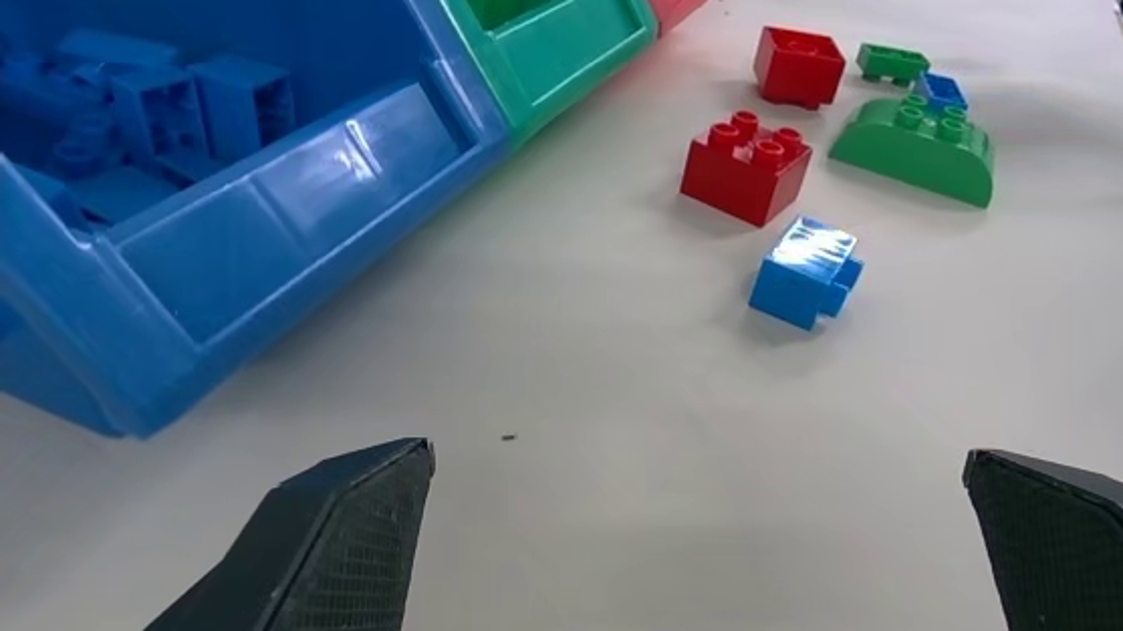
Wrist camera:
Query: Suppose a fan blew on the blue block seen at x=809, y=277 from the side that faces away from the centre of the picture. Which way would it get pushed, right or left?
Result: left
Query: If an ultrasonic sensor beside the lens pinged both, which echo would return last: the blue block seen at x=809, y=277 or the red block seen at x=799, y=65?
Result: the red block
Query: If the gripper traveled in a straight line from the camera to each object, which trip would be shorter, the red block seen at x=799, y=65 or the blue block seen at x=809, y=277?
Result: the blue block
